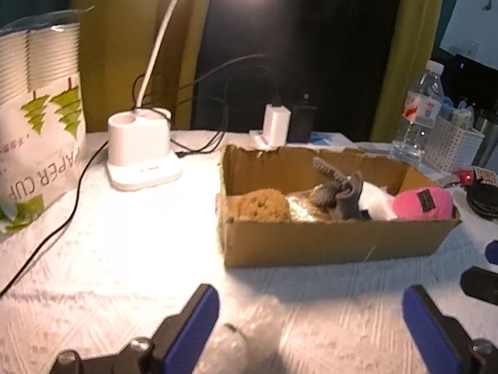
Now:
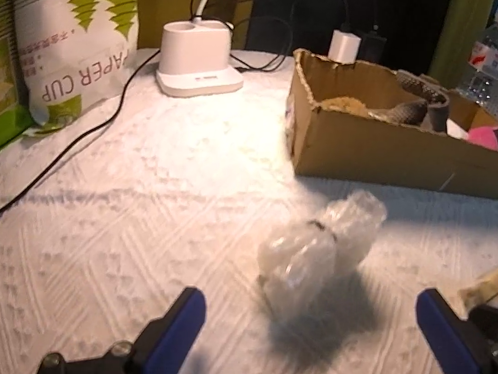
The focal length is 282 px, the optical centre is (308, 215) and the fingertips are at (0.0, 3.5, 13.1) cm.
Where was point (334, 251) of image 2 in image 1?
[244, 348]
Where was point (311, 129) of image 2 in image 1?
[229, 235]
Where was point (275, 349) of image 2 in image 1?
out of view
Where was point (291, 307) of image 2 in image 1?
out of view
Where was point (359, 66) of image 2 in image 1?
[283, 151]
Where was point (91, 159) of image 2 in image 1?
[57, 260]
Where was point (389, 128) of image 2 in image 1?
[298, 226]
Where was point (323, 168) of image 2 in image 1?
[248, 261]
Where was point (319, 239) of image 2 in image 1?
[231, 340]
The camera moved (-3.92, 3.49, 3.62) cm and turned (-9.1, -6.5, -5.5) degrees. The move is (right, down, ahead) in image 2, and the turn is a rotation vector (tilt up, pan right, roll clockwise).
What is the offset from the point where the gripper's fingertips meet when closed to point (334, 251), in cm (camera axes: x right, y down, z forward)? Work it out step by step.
Same point in image 1: (244, 348)
Lens distortion: too large to triangulate
Depth ≈ 13.3 cm
Right of the camera = (x − centre x) × depth / focal length = (334 − 308) × 13.3 / 282 = 1.2 cm
Down from the camera = (y − centre y) × depth / focal length = (251 − 215) × 13.3 / 282 = 1.7 cm
From the fingertips = (right, down, depth) − fingertips = (1.2, 1.7, 13.3) − (0.0, 3.5, 13.1) = (1.2, -1.8, 0.2) cm
Would the fingertips close on that exact spot? maybe
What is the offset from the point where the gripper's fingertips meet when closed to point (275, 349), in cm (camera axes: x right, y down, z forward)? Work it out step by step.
Same point in image 1: out of view, so can't triangulate
Depth ≈ 12.9 cm
Right of the camera ≈ -1.7 cm
Down from the camera ≈ 6.7 cm
From the fingertips = (right, down, depth) − fingertips = (-1.7, 6.7, 12.9) − (0.0, 3.5, 13.1) = (-1.7, 3.2, -0.2) cm
Would the fingertips close on that exact spot? no
